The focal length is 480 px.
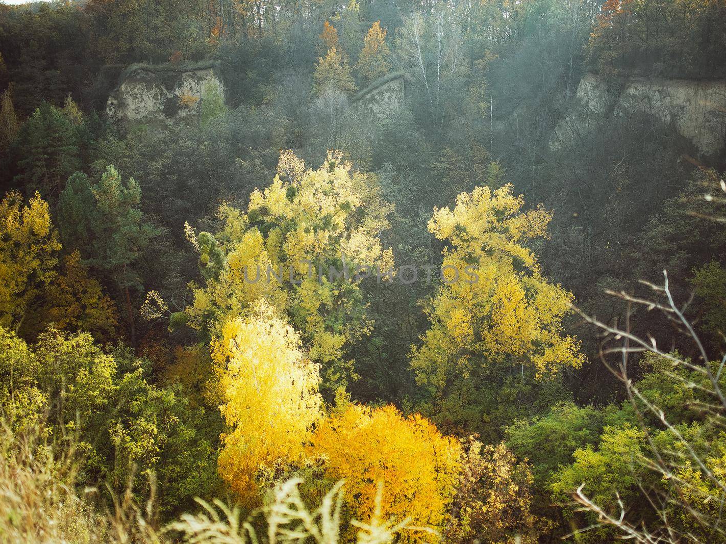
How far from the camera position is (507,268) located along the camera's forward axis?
22.8m

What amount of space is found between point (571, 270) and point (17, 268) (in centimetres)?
3010

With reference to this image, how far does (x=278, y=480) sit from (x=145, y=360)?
11804mm

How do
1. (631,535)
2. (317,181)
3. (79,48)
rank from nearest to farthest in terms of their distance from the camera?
1. (631,535)
2. (317,181)
3. (79,48)

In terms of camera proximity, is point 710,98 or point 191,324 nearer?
point 191,324

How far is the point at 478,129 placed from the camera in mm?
38316

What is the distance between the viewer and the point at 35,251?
25.2m

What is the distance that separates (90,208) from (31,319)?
22.6ft

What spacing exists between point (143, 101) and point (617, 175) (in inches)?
1550

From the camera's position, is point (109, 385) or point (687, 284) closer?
point (109, 385)

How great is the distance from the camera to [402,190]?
33395mm

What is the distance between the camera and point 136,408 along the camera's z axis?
15.3 metres

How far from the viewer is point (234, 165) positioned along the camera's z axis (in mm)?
32939

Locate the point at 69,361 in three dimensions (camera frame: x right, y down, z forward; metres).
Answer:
(-9.71, 2.96, 15.66)

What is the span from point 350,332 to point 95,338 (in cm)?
1379

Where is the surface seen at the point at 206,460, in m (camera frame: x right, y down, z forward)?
(-5.45, 6.59, 16.54)

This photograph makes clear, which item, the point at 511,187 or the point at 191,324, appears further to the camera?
the point at 511,187

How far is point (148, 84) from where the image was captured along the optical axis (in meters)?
43.1

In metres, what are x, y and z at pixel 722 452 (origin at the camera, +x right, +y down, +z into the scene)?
(8.64, 4.35, 11.49)

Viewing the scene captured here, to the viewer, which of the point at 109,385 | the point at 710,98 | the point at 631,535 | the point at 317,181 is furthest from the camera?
the point at 710,98

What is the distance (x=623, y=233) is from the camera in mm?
28437

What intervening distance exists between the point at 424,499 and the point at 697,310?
1809 cm

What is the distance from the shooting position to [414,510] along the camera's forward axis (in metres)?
13.5
